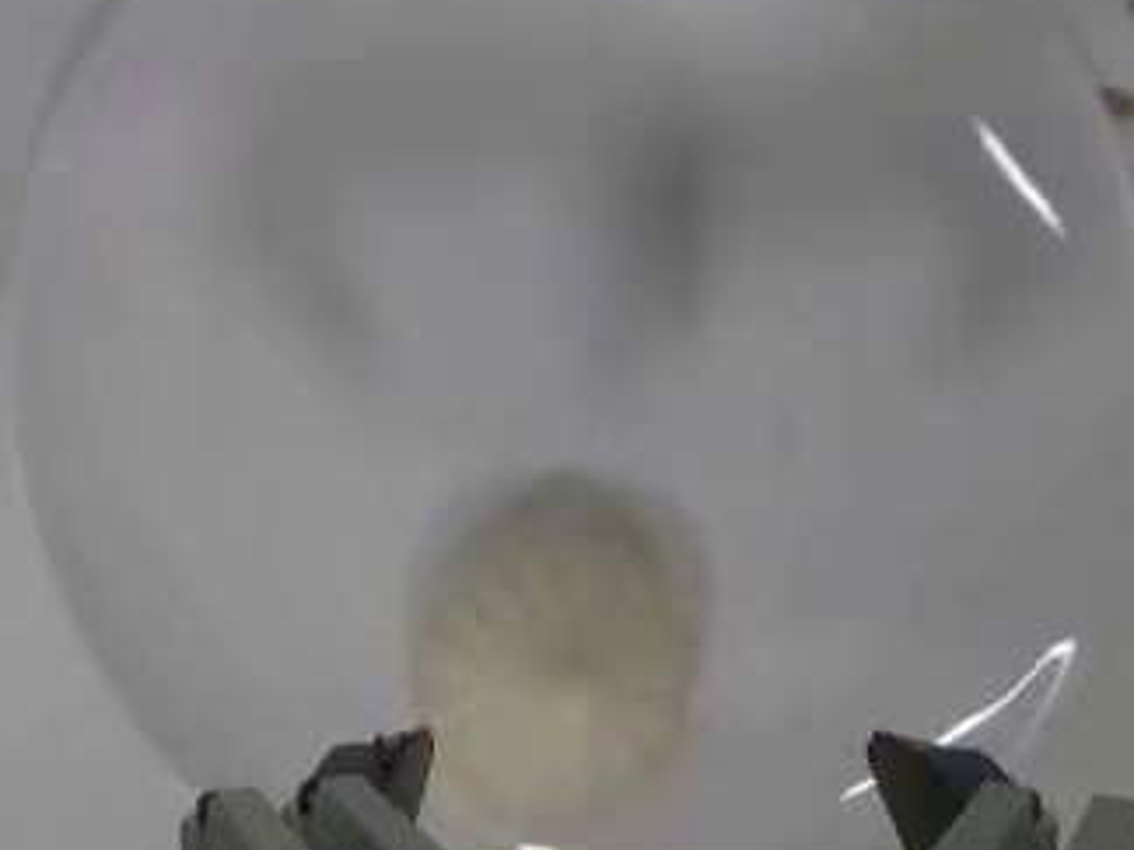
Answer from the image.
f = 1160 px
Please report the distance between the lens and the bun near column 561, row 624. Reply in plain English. It's roughly 13.1 inches from the lens.
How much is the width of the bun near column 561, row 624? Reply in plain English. 3.3 inches, roughly.
